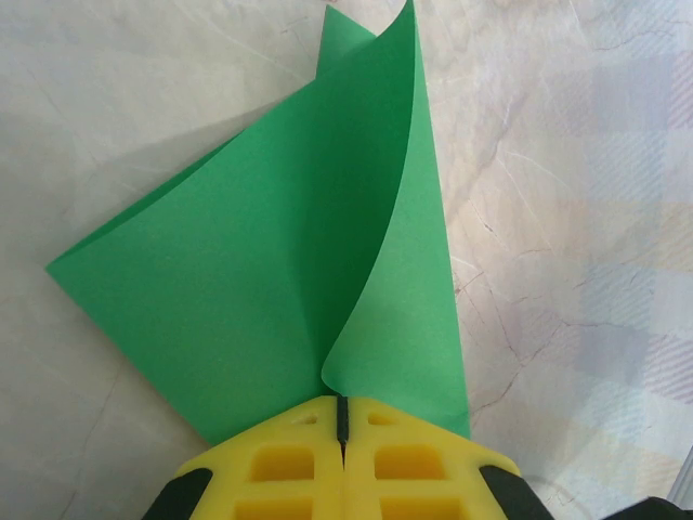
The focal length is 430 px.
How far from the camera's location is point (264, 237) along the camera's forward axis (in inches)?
2.98

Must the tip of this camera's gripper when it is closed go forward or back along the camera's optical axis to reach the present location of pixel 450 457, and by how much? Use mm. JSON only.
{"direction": "back", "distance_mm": 27}

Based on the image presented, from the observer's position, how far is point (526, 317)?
0.156 metres

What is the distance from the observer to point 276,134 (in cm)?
7.5

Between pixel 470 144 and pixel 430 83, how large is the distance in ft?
0.075

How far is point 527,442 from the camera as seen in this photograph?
0.556 ft

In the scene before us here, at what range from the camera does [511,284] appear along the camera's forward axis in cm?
14.4

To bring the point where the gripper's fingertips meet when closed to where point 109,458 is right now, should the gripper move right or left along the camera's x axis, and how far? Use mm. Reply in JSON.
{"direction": "left", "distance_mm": 37}

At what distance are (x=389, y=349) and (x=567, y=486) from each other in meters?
0.175

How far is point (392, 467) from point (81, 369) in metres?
0.052

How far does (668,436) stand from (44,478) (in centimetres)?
46.0

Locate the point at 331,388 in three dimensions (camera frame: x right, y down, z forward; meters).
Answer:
(-0.002, 0.027, 0.090)

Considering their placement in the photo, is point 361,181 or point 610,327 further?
point 610,327

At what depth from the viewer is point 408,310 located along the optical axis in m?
0.100

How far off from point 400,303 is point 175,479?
0.057m

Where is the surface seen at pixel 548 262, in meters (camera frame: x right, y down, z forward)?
(0.080, 0.000, 0.162)

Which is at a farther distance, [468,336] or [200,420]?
[468,336]

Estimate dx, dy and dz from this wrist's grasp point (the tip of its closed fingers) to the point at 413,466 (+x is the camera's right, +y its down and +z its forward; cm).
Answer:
(1.2, 0.0, -2.0)

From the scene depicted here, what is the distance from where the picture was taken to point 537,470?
0.180 metres

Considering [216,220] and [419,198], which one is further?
[419,198]

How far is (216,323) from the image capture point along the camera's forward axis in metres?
0.072

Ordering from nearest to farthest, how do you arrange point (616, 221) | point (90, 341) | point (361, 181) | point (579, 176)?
point (90, 341), point (361, 181), point (579, 176), point (616, 221)

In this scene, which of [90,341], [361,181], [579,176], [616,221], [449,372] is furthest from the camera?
[616,221]

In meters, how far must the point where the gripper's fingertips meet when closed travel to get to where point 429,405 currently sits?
0.029

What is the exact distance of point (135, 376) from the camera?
6.7cm

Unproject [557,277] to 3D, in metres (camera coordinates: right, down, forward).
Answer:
(0.087, 0.007, 0.169)

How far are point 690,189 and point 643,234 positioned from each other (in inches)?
4.44
